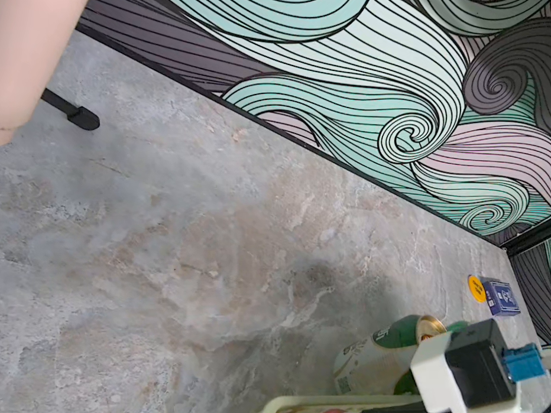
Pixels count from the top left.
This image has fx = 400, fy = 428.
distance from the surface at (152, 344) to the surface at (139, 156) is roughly 6.5 in
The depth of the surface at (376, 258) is 21.4 in.
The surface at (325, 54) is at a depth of 20.0 in.
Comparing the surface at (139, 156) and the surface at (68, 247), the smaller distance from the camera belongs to the surface at (68, 247).
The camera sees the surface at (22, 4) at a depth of 7.6 in.
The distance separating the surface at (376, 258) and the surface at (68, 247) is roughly 14.1 in.
